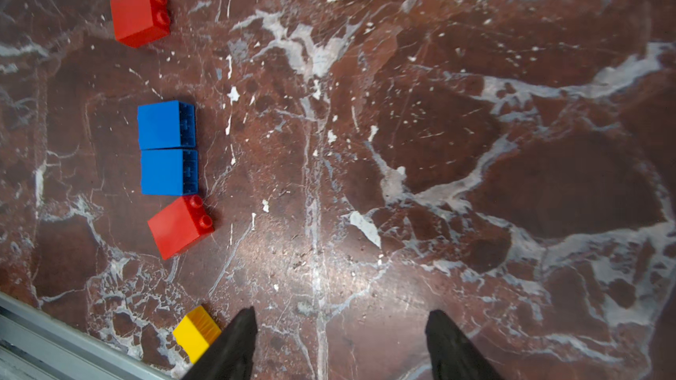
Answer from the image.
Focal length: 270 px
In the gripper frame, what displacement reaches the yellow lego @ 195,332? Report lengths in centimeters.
10.1 to the left, 9.8 down, 6.2 forward
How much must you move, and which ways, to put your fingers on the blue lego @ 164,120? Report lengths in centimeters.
12.6 to the left, 2.8 up, 13.2 forward
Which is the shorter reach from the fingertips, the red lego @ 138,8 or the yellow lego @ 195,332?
yellow lego
